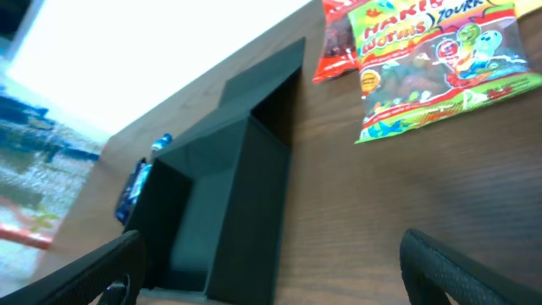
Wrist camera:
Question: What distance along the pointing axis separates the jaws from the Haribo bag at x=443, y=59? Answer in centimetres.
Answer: Approximately 18.6 centimetres

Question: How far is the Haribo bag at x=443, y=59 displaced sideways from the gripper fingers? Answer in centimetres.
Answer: Right: 15.6 centimetres

